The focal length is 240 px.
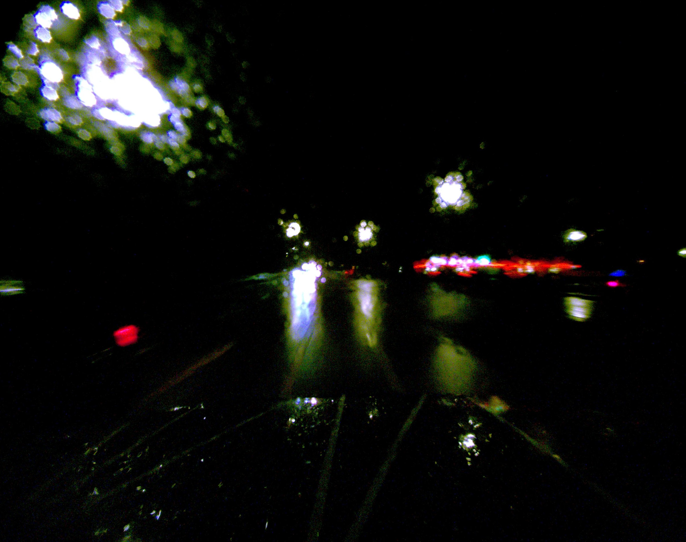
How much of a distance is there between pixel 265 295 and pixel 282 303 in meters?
4.15

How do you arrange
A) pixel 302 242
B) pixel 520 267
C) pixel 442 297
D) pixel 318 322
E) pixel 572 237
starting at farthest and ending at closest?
pixel 302 242 > pixel 520 267 > pixel 572 237 > pixel 442 297 > pixel 318 322

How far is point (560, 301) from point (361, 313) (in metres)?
10.8

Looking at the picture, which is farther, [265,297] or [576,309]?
[265,297]

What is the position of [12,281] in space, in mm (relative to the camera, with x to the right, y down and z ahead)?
(-19350, 429, 14039)

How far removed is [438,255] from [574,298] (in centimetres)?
1771

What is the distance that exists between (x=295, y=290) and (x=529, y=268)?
1959 inches

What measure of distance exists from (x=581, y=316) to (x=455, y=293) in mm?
8017

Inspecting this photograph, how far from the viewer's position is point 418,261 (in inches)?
1616

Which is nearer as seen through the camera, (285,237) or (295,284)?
(295,284)

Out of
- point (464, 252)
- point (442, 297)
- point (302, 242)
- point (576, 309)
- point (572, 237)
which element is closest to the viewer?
point (576, 309)

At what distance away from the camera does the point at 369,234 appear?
157 ft

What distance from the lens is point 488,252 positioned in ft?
74.1

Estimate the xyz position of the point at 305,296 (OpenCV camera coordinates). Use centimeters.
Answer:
(-256, 148, 1566)

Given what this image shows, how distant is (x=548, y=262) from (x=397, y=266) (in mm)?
25061

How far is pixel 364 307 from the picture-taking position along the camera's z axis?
10571 mm

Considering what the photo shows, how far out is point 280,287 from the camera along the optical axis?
22.8m

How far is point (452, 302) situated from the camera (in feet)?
40.6

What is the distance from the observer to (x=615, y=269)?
4859 cm

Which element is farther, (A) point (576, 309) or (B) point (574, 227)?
(B) point (574, 227)

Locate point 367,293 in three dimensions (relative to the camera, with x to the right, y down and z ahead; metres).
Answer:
(1.67, 1.41, 17.29)

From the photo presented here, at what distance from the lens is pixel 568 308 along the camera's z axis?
1013cm

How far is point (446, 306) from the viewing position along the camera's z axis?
1081 cm
